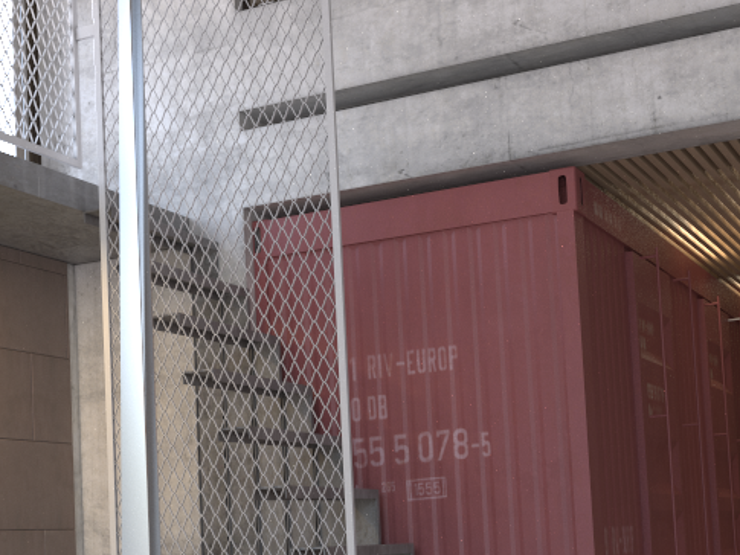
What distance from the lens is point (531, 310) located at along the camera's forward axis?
691 cm

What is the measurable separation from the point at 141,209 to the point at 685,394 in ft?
20.5

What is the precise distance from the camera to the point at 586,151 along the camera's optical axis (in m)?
6.88

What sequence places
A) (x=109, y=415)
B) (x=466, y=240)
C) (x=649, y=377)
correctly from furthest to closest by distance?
(x=649, y=377) → (x=466, y=240) → (x=109, y=415)

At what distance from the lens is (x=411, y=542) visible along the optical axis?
6.99 m

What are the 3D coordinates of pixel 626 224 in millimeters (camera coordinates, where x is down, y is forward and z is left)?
(-294, 7800, -1480)

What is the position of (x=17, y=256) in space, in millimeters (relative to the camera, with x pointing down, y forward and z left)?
(-107, 7632, 1986)

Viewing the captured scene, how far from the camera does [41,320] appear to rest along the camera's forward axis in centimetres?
773

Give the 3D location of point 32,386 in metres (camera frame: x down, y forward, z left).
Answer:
(0.62, 7.57, 1.91)

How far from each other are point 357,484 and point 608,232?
1.95 metres

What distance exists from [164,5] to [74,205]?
178 centimetres

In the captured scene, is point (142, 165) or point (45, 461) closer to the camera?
point (142, 165)

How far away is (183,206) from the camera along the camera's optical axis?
7.83 m

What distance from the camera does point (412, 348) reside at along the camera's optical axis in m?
7.17

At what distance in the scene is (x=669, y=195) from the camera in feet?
25.9

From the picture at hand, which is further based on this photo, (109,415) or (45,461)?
(45,461)

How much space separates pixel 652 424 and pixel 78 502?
340 cm

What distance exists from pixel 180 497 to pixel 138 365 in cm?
457

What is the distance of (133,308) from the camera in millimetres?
3146

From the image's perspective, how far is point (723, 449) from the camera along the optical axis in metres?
9.56

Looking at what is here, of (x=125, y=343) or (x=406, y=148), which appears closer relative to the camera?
(x=125, y=343)

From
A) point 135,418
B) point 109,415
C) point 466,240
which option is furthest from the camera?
point 466,240

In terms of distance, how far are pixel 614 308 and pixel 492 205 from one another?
0.98 m
